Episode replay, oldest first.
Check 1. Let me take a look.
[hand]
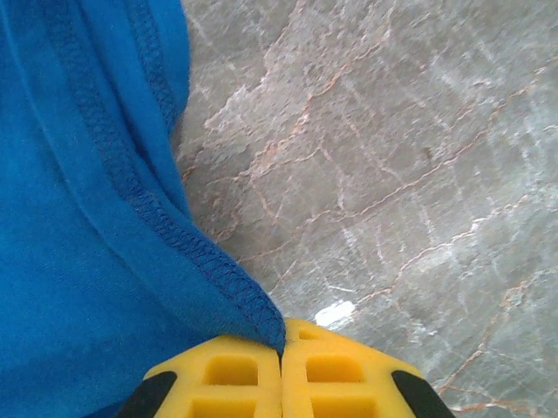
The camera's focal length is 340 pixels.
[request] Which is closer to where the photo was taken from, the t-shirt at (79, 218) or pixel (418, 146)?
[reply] the t-shirt at (79, 218)
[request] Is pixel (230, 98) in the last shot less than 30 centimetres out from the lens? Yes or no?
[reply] yes
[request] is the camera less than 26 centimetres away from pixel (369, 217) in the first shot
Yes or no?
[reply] yes
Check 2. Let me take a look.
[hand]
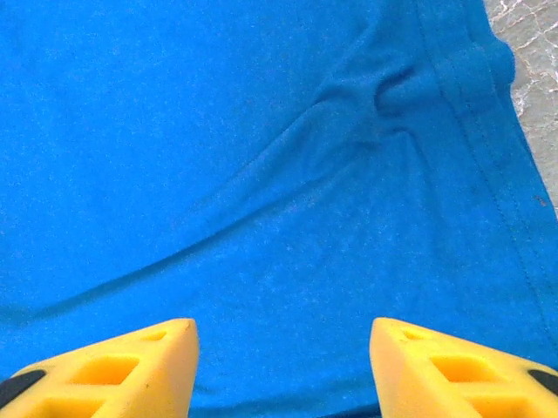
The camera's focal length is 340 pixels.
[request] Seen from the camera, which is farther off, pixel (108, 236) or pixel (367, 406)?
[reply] pixel (108, 236)
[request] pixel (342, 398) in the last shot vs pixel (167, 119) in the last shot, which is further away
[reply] pixel (167, 119) in the last shot
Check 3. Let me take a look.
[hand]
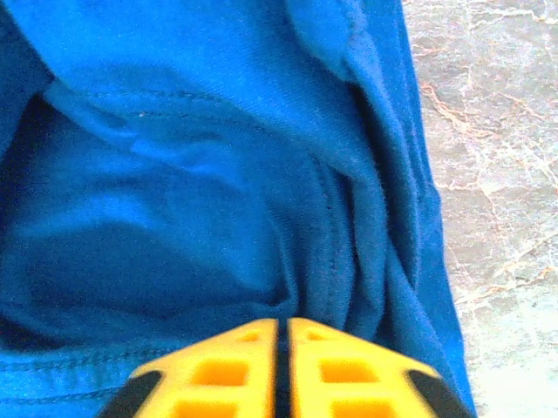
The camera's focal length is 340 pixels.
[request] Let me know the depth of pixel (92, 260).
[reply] 11.5 centimetres
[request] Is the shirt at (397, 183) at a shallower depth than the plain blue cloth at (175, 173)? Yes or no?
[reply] yes
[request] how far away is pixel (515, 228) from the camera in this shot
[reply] 12.6 centimetres
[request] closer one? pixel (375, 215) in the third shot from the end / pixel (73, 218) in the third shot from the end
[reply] pixel (73, 218) in the third shot from the end
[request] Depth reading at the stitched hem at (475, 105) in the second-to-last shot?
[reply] 15.5 centimetres
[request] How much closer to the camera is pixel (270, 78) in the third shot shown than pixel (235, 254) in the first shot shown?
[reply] 5.8 centimetres
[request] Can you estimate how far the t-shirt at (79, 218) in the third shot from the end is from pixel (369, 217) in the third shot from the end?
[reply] 10.4 centimetres
